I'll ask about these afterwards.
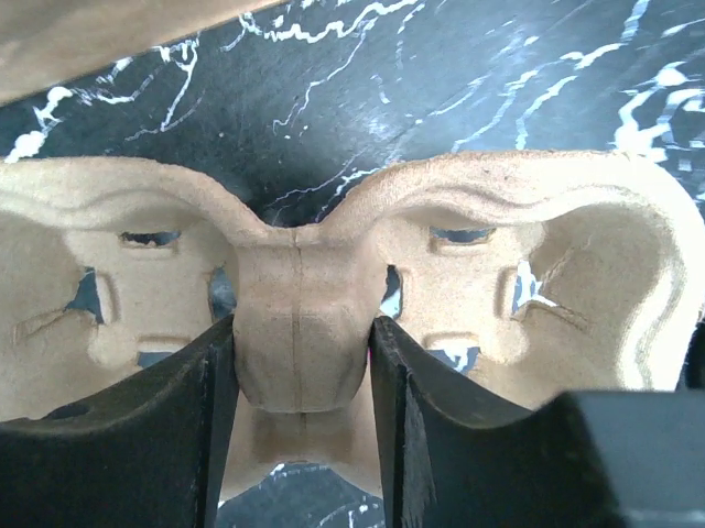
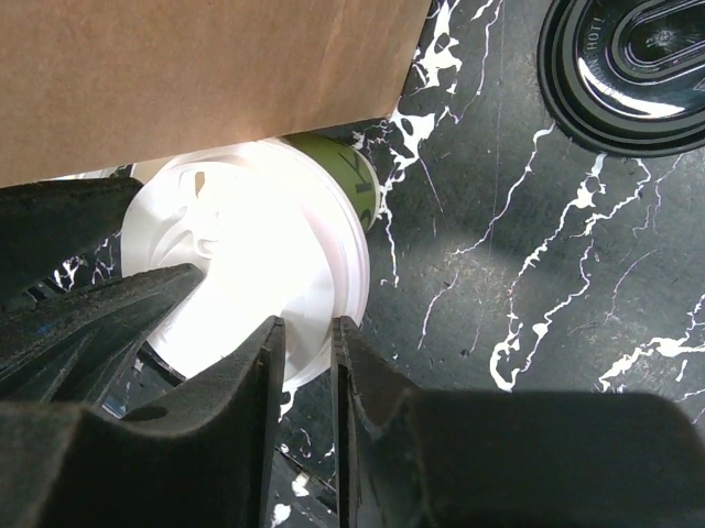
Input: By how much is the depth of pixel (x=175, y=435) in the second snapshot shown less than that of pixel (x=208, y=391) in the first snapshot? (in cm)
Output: 4.8 cm
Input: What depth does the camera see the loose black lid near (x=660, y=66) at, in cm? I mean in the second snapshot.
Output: 18.6 cm
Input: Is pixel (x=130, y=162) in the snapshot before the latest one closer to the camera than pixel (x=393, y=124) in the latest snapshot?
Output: yes
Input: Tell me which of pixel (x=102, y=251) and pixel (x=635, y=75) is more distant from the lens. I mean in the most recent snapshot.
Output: pixel (x=102, y=251)
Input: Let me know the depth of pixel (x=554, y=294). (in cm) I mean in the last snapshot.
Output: 24.6 cm
